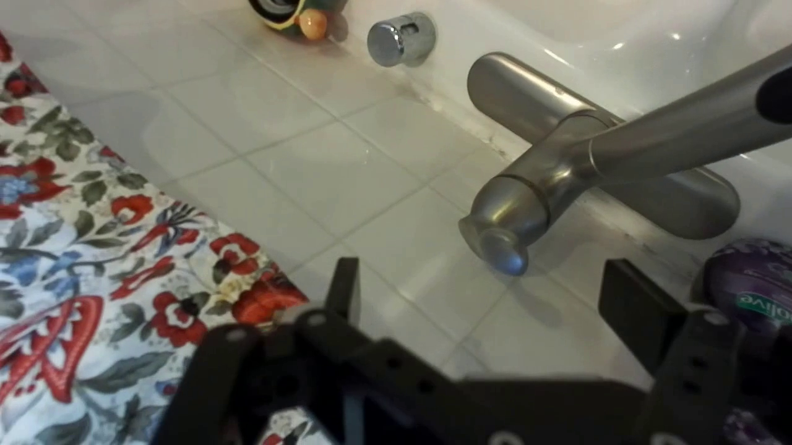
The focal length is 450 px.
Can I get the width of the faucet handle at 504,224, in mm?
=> I'd put it at 45 millimetres.
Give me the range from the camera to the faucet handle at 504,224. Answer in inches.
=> It's 11.1 inches away.
